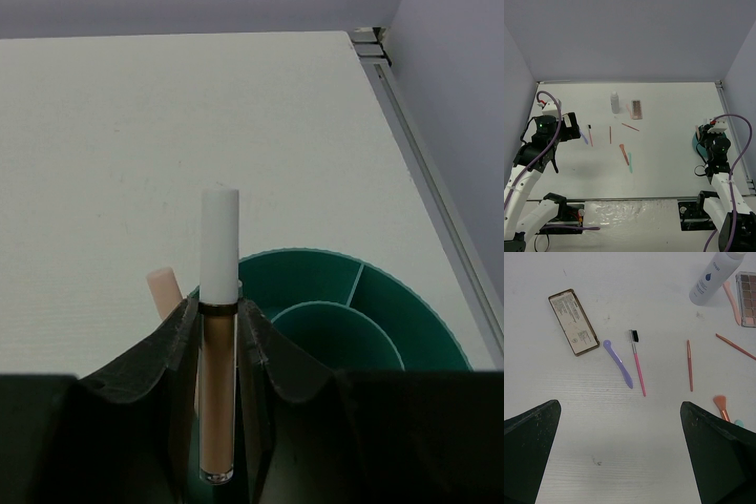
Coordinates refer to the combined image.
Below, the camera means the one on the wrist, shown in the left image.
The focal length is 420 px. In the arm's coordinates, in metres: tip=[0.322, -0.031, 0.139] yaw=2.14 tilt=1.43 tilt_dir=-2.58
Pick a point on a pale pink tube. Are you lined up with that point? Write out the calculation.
Pale pink tube: at (163, 292)
Where the gripper would land if it went straight down: (216, 308)
Error right in the picture ≈ -0.023 m
Error up in the picture ≈ 0.021 m
Picture right, in the arm's axes = (cos(yaw), sin(yaw)) = (cos(2.14), sin(2.14)) = (-0.539, 0.842)
Picture up, in the arm's axes = (-sin(yaw), cos(yaw)) = (-0.842, -0.539)
Move = error right × picture right + error up × picture up = -0.023 × (-0.539, 0.842) + 0.021 × (-0.842, -0.539) = (-0.005, -0.031) m
Goal = tip + move = (0.322, -0.031) + (-0.005, -0.031) = (0.317, -0.062) m
Distance to move = √((-0.005)² + (-0.031)²) = 0.031 m
Lined up (within 0.02 m)? 0.031 ≥ 0.02, so no
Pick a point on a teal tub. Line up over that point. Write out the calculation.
Teal tub: at (379, 305)
Where the gripper would land if it went straight down: (216, 308)
Error right in the picture ≈ 0.090 m
Error up in the picture ≈ 0.035 m
Picture right, in the arm's axes = (cos(yaw), sin(yaw)) = (cos(2.14), sin(2.14)) = (-0.539, 0.842)
Picture up, in the arm's axes = (-sin(yaw), cos(yaw)) = (-0.842, -0.539)
Move = error right × picture right + error up × picture up = 0.090 × (-0.539, 0.842) + 0.035 × (-0.842, -0.539) = (-0.078, 0.057) m
Goal = tip + move = (0.322, -0.031) + (-0.078, 0.057) = (0.244, 0.026) m
Distance to move = √((-0.078)² + 0.057²) = 0.097 m
Lined up to begin with (within 0.02 m)? 0.097 ≥ 0.02, so no
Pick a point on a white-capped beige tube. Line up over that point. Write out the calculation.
White-capped beige tube: at (220, 346)
Where the gripper would land if it went straight down: (216, 308)
Error right in the picture ≈ 0.000 m
Error up in the picture ≈ -0.014 m
Picture right, in the arm's axes = (cos(yaw), sin(yaw)) = (cos(2.14), sin(2.14)) = (-0.539, 0.842)
Picture up, in the arm's axes = (-sin(yaw), cos(yaw)) = (-0.842, -0.539)
Move = error right × picture right + error up × picture up = 0.000 × (-0.539, 0.842) + (-0.014) × (-0.842, -0.539) = (0.012, 0.008) m
Goal = tip + move = (0.322, -0.031) + (0.012, 0.008) = (0.334, -0.023) m
Distance to move = √(0.012² + 0.008²) = 0.014 m
Lined up to begin with (within 0.02 m)? 0.014 < 0.02, so yes
